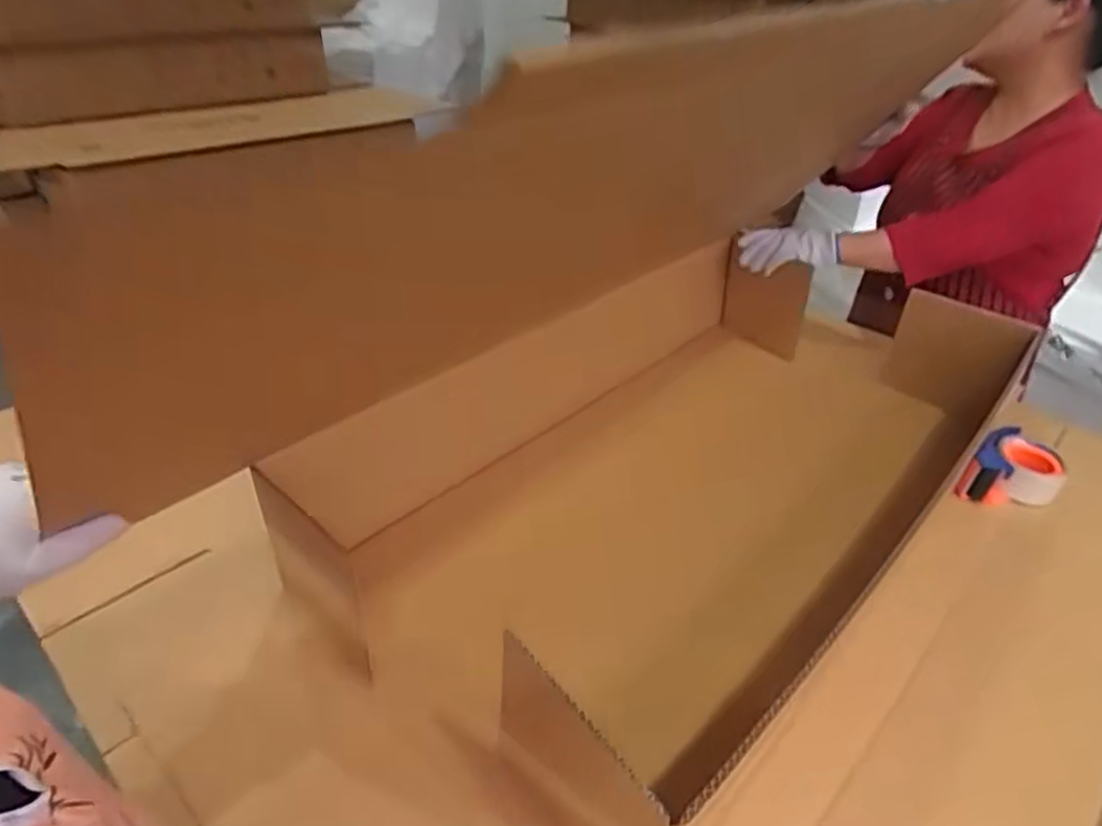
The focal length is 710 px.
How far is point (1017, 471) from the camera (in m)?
0.89
